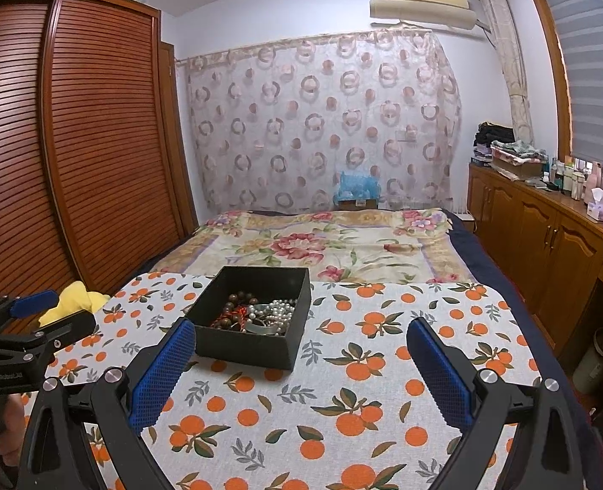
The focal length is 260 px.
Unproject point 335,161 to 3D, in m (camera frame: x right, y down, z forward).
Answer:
(0.279, -0.683, 2.057)

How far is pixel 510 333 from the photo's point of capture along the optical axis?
24.4 centimetres

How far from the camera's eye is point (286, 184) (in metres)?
2.194

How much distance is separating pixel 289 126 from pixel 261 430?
6.938ft

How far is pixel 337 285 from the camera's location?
1.298 ft

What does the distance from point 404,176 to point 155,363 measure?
2171mm

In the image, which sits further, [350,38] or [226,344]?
[350,38]

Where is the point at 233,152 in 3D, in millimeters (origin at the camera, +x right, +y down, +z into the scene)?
(-591, -808, 2136)

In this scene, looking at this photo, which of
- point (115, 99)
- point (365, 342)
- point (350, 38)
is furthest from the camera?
point (350, 38)

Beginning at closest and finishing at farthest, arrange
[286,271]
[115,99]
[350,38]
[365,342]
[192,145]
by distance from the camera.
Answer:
1. [365,342]
2. [286,271]
3. [115,99]
4. [350,38]
5. [192,145]

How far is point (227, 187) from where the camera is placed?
228.4cm

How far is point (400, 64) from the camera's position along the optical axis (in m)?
1.584

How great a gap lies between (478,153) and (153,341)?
2326mm

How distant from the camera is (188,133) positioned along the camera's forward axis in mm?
2092

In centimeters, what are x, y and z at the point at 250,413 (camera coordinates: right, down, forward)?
(-5.0, 16.6, 21.7)

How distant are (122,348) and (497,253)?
1.987m

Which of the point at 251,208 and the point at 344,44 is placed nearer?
the point at 344,44

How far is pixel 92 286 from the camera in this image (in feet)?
2.524

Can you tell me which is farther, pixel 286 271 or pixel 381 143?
pixel 381 143

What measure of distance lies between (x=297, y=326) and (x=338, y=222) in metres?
1.153

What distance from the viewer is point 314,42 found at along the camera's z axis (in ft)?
5.355

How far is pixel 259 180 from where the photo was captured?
7.260 feet

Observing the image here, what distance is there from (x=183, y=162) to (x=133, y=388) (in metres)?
2.432
